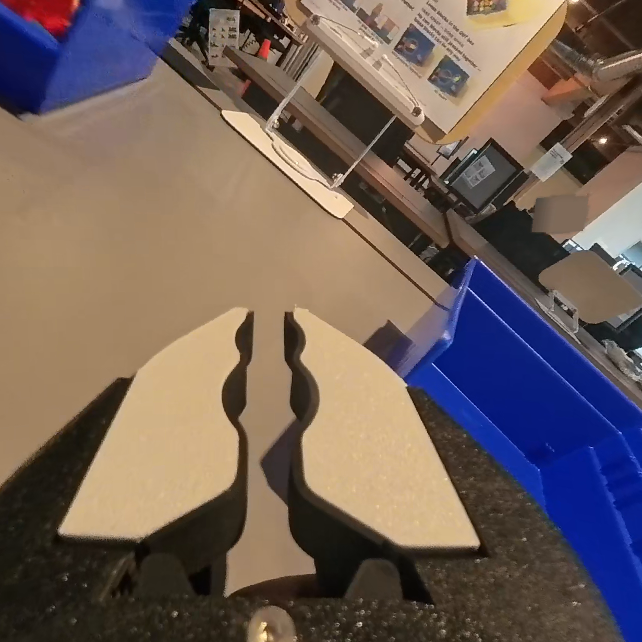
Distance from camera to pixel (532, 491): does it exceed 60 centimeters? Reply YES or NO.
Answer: NO.
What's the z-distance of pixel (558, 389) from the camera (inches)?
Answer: Approximately 16.4 inches.
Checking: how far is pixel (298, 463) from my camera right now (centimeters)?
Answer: Approximately 7.4 centimeters.
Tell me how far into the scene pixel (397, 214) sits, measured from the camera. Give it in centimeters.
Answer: Approximately 189.1 centimeters.
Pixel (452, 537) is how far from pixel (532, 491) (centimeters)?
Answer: Approximately 37.5 centimeters.
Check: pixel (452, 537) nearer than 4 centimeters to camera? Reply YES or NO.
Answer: NO.
